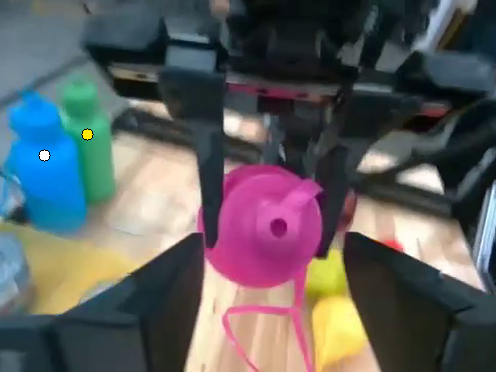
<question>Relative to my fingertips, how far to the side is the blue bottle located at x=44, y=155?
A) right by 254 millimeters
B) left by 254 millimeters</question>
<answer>B)</answer>
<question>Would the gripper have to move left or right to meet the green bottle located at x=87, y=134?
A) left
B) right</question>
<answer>A)</answer>
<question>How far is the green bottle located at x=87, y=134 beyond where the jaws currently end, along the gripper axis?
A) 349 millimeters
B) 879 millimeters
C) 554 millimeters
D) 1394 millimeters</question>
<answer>A)</answer>
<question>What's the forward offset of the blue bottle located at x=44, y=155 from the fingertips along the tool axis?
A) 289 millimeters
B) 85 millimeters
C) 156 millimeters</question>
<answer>A)</answer>
